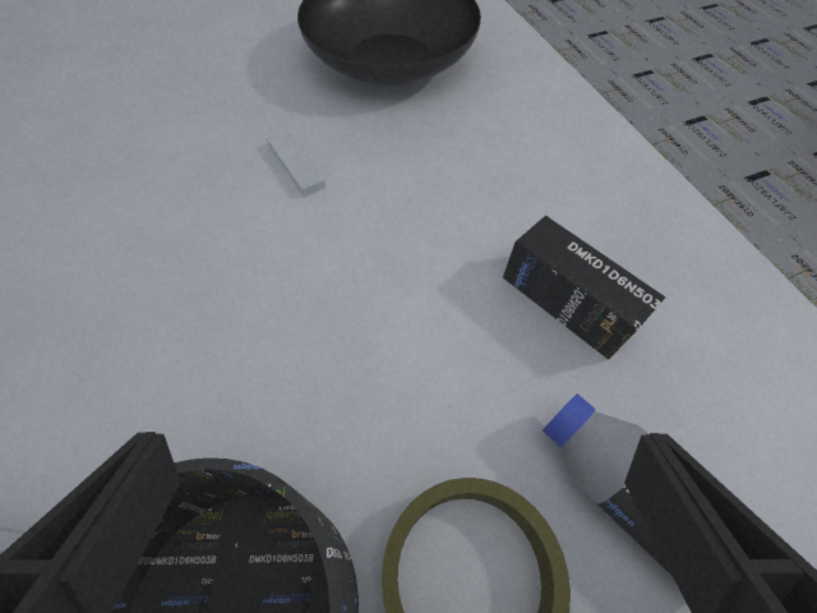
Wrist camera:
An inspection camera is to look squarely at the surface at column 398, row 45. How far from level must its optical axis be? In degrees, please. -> 90
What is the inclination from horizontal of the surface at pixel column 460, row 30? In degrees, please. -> 42
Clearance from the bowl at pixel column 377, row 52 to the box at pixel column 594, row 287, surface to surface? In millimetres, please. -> 188
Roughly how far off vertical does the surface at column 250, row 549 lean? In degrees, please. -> 90
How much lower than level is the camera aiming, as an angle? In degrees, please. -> 60
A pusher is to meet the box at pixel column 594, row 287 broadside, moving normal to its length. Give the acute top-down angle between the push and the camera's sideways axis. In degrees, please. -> 45
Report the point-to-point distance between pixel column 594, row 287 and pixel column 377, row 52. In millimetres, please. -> 355
